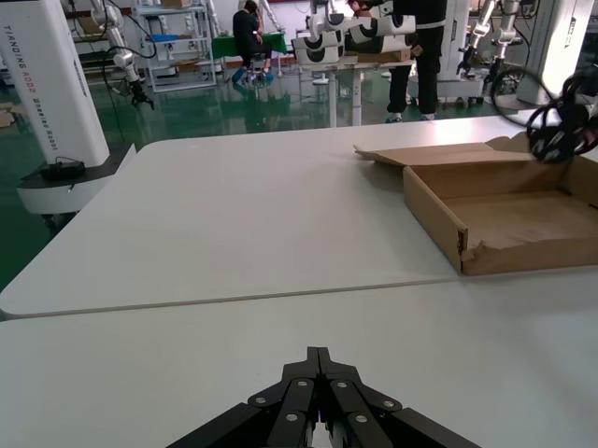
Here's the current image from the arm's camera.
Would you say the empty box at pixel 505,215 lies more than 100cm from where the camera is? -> No
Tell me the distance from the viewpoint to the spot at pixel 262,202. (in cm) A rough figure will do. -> 56cm
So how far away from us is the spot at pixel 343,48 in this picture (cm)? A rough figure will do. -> 194cm
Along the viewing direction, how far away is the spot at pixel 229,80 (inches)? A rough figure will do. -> 202in
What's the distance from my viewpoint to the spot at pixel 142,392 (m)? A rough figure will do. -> 0.28m
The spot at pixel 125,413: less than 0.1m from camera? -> No
